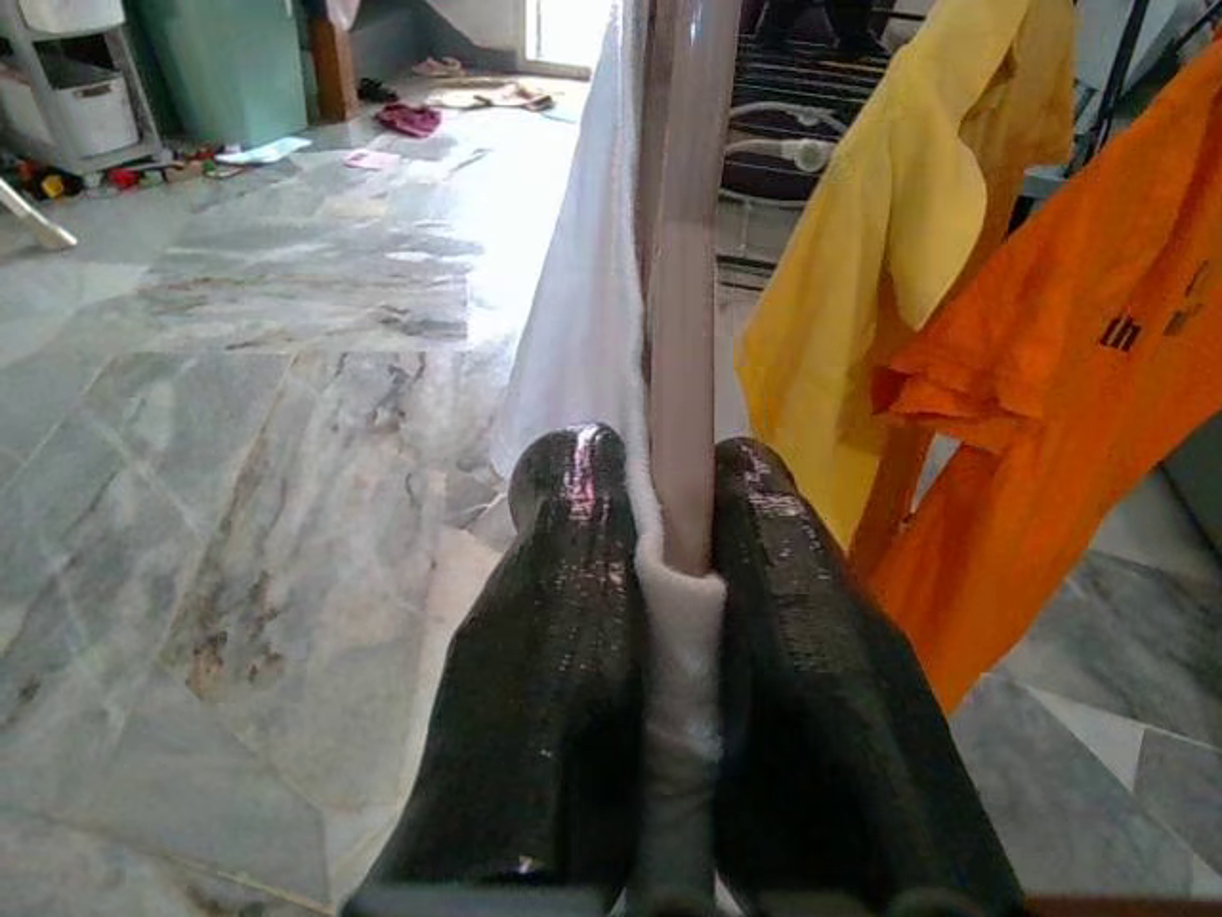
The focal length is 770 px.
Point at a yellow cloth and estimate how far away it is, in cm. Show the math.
Position in the image: (905, 211)
Opposite edges: (815, 194), (960, 275)
Size in the image = √((960 - 815)² + (275 - 194)²) = 166 px
Actual size ≈ 8.8 cm
Depth = focal length × actual size / size in the image = 770 × 8.8 / 166 = 40.8 cm
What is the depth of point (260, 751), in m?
0.830
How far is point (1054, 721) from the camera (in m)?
0.942
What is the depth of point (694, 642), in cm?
6.7
